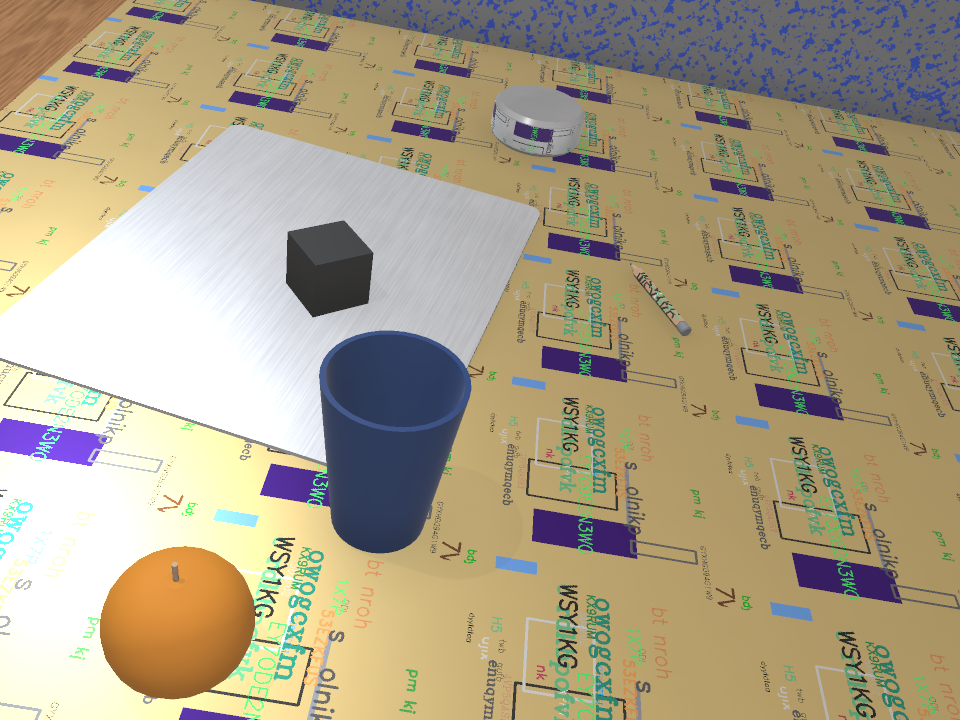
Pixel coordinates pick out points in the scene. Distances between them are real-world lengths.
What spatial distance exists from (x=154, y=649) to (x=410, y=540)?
15.0cm

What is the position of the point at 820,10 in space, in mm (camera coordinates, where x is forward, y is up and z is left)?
(1003, 372, -363)

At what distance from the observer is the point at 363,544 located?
485 millimetres

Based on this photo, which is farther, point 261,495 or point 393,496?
point 261,495

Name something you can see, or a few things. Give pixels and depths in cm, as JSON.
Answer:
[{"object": "cup", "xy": [383, 459], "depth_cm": 43.3}, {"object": "pencil", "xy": [661, 301], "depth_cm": 70.3}]

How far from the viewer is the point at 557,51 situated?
105.4cm

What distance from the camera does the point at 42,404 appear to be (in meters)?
0.536

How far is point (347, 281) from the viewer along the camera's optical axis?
2.061 ft

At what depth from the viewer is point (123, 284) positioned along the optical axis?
2.055ft

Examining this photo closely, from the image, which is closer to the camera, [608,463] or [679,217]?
[608,463]

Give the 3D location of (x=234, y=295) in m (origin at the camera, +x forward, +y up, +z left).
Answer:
(0.636, 0.044, 0.166)

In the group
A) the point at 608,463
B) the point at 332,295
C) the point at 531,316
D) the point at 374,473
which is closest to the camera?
the point at 374,473

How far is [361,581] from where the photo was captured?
0.478 metres

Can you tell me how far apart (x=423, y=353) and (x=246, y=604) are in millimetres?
147

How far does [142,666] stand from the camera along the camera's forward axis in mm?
381

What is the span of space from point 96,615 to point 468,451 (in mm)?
220

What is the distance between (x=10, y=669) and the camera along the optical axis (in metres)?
0.414

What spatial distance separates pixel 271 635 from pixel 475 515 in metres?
0.131
